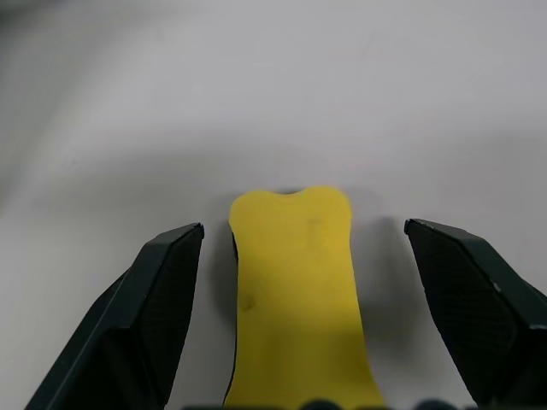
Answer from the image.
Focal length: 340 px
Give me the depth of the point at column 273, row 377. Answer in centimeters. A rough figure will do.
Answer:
It's roughly 8 centimeters from the lens.
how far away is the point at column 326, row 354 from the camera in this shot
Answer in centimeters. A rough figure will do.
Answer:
The point at column 326, row 354 sits about 8 centimeters away.
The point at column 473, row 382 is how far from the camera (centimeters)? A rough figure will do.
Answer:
I'd estimate 7 centimeters.
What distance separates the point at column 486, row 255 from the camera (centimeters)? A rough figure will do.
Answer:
About 7 centimeters.
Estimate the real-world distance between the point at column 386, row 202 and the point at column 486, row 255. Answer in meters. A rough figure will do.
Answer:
Estimated: 0.05 meters.
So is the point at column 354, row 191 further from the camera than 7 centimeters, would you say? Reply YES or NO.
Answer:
YES
